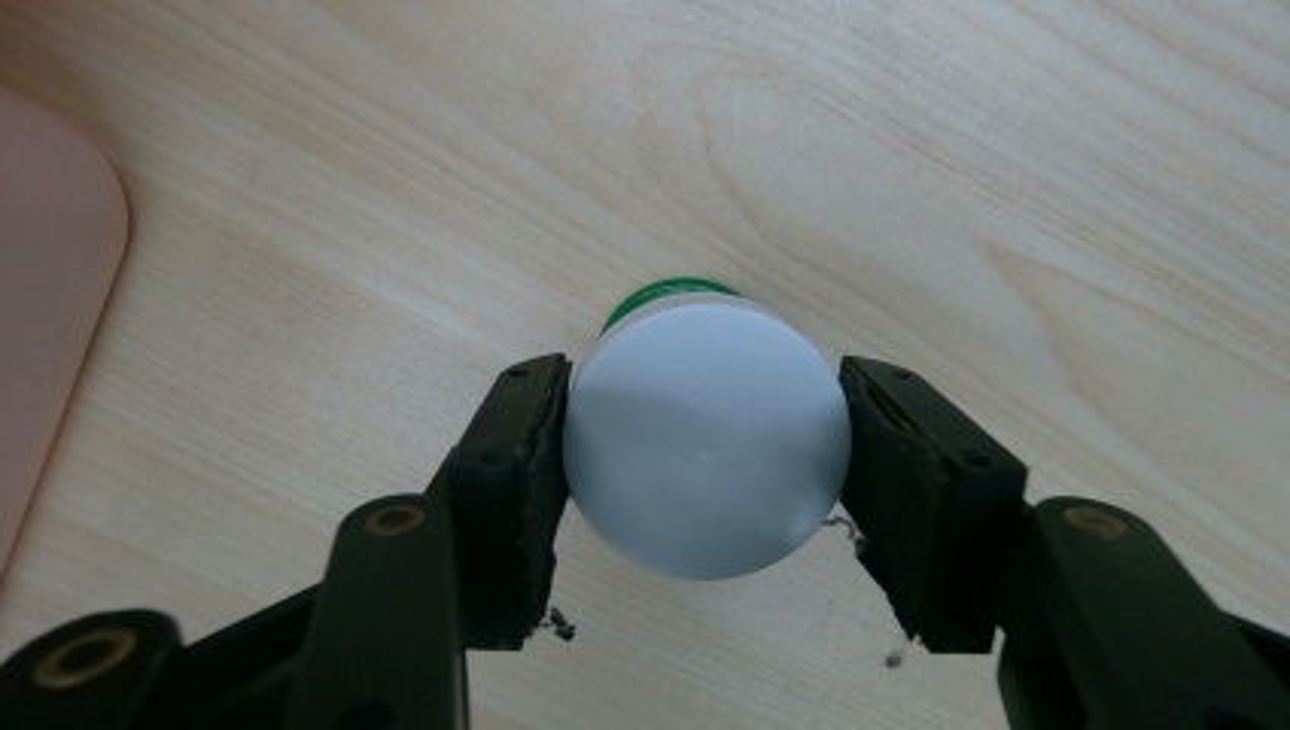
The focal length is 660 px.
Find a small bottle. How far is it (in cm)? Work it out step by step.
Location: (704, 421)
Opposite edges: (582, 365), (828, 510)
Span in pixels = sqrt((828 - 582)^2 + (510 - 365)^2) = 286 px
Real span: about 3.7 cm
Depth = focal length * real span / span in pixels = 660 * 3.7 / 286 = 8.5 cm
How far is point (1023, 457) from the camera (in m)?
0.15
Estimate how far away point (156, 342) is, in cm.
14.4
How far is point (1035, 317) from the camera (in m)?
0.14
